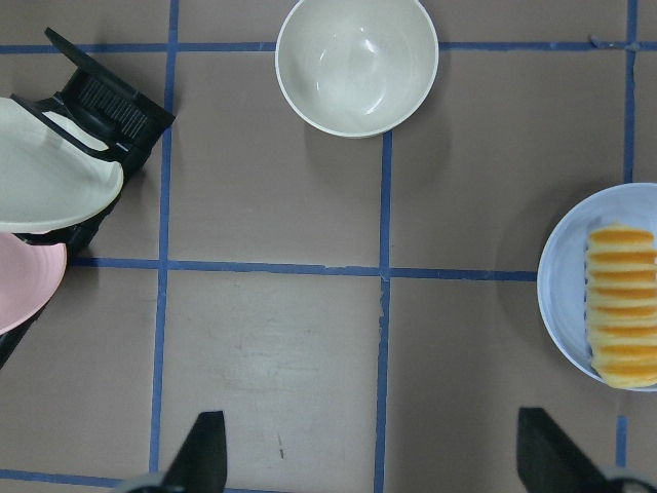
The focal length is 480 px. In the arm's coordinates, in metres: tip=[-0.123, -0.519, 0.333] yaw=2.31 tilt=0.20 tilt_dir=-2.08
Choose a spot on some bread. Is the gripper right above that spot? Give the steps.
Bread: at (621, 309)
Spot straight below the gripper: (367, 327)
Error right in the picture ≈ 0.231 m
Error up in the picture ≈ 0.018 m
Picture right, in the arm's axes = (cos(yaw), sin(yaw)) = (cos(2.31), sin(2.31)) = (-0.674, 0.739)
Picture up, in the arm's axes = (-sin(yaw), cos(yaw)) = (-0.739, -0.674)
Move = error right × picture right + error up × picture up = 0.231 × (-0.674, 0.739) + 0.018 × (-0.739, -0.674) = (-0.169, 0.159) m
Goal = tip + move = (-0.123, -0.519) + (-0.169, 0.159) = (-0.292, -0.360) m
Distance to move = √((-0.169)² + 0.159²) = 0.232 m
Lined up (within 0.02 m)? 0.232 ≥ 0.02, so no
